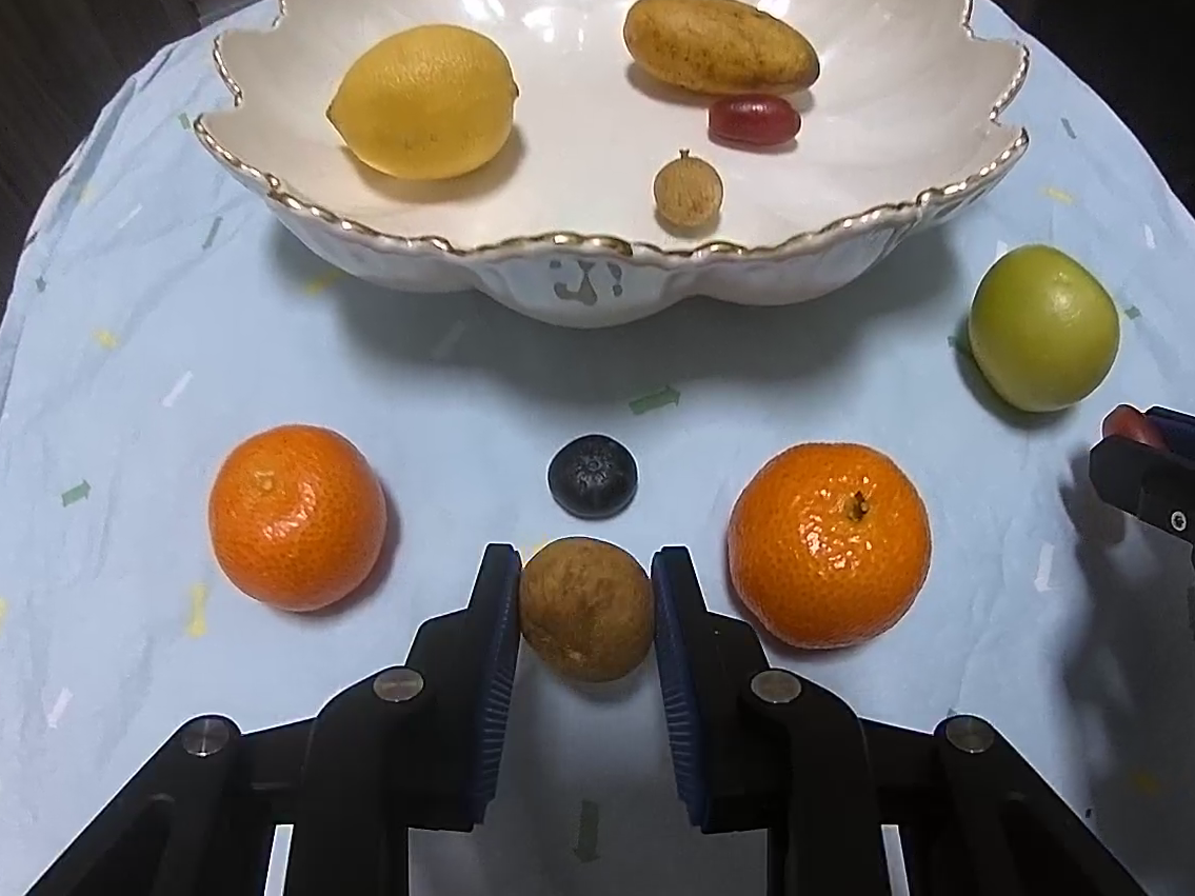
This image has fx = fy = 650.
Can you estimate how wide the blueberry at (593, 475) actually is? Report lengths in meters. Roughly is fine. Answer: 0.02 m
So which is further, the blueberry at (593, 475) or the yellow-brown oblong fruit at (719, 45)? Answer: The yellow-brown oblong fruit
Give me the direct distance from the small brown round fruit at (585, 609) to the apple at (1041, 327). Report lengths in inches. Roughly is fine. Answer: 5 in
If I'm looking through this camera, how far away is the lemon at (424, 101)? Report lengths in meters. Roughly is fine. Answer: 0.18 m
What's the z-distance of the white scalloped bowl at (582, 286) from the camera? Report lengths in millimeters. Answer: 129 mm
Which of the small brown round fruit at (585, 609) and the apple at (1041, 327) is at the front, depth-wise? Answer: The small brown round fruit
